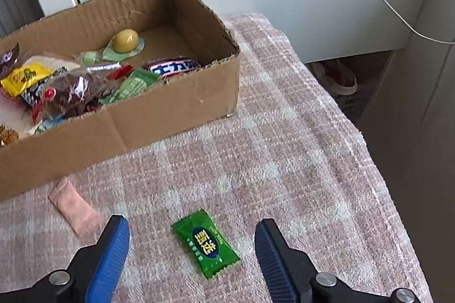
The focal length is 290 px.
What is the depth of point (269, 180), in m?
0.203
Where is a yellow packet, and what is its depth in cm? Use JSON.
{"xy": [21, 78], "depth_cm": 21.4}
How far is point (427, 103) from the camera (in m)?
0.438
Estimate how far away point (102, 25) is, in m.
0.291
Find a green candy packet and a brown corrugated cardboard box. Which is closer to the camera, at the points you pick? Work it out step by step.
Green candy packet: at (196, 229), depth ≈ 18.2 cm
Brown corrugated cardboard box: at (176, 23), depth ≈ 31.2 cm
Compare the depths: 18.2 < 31.2
Closer to the camera: green candy packet
